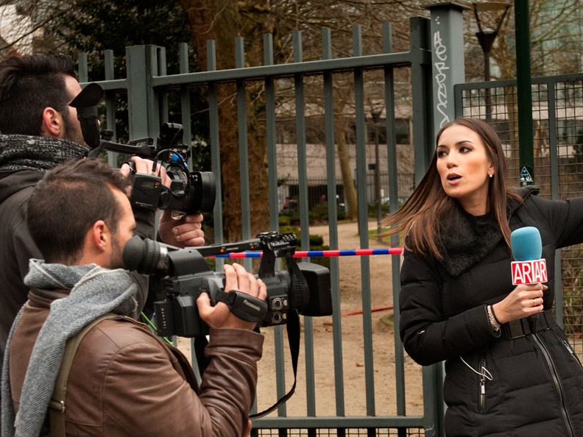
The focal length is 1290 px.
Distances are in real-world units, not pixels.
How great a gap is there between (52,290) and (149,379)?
15.3 inches

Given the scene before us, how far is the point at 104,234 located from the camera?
3041 millimetres

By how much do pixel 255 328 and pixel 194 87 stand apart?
5.25 metres

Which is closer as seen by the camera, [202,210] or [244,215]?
[202,210]

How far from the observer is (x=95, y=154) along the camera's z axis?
4.04 meters

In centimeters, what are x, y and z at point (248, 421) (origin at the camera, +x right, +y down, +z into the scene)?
(-10, 46, 289)

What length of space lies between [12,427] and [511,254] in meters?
1.69

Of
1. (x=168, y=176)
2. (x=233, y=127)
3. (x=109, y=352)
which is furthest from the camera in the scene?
(x=233, y=127)

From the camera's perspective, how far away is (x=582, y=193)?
6328mm

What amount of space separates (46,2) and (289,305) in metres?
15.5

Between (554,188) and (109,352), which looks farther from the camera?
(554,188)

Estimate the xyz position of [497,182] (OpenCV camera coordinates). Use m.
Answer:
(0.67, -0.12, 4.18)

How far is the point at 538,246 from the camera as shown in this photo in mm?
3896

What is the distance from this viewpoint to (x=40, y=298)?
3055 mm

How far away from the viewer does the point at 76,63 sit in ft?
33.6

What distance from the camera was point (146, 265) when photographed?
2.88 m

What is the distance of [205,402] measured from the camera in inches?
114

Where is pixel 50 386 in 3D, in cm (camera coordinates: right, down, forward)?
(-51, 36, 280)

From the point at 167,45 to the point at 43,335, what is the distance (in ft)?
44.5

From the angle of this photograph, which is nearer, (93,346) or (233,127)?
(93,346)

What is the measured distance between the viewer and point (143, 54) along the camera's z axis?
23.9 ft

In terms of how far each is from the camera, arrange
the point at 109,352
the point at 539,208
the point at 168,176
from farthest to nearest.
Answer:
1. the point at 539,208
2. the point at 168,176
3. the point at 109,352

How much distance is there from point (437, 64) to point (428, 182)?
2420 mm
